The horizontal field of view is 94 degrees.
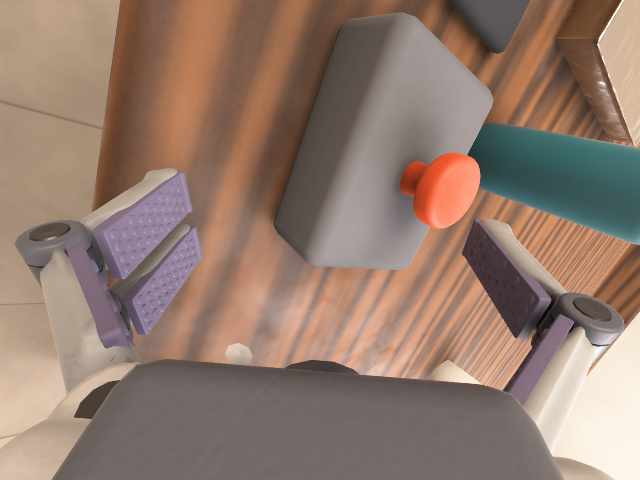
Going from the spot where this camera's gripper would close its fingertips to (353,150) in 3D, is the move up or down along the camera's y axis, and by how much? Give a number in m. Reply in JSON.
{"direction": "up", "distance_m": 0.034}

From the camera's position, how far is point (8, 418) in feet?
2.966

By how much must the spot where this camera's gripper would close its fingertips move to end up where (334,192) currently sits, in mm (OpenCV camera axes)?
(3, -16, 8)

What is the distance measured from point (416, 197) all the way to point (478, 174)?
0.105ft

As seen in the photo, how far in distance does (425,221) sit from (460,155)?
33 millimetres

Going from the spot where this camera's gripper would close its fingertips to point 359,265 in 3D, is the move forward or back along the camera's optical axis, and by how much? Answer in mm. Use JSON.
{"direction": "forward", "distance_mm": 40}

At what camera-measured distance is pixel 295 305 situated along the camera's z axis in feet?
0.763

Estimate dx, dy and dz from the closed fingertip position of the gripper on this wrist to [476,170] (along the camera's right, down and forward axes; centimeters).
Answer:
(6.8, -2.6, 0.5)

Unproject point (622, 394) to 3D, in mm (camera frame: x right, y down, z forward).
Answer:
(1634, 834, 1616)

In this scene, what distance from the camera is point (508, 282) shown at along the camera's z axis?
10.1cm

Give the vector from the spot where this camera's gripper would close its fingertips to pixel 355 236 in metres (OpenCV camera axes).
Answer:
(0.015, 0.004, 0.025)

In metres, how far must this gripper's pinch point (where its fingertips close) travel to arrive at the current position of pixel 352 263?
0.042

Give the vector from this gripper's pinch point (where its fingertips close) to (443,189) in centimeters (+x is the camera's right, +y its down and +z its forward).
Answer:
(5.0, -1.6, -0.2)

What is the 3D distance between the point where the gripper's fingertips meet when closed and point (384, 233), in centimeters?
4.9

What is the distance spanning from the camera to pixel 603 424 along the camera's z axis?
1661 millimetres

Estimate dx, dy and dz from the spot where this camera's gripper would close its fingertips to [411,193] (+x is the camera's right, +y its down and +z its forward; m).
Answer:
(0.043, -0.018, 0.022)

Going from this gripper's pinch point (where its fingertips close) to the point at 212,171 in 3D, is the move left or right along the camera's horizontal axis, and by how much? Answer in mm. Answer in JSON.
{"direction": "left", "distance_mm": 59}

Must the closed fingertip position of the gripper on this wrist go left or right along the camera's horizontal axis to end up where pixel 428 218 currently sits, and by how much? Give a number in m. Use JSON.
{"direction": "right", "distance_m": 0.046}

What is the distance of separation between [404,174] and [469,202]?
1.35 inches

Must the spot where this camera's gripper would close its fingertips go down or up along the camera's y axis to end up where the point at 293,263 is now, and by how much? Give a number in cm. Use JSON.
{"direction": "down", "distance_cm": 2.3}
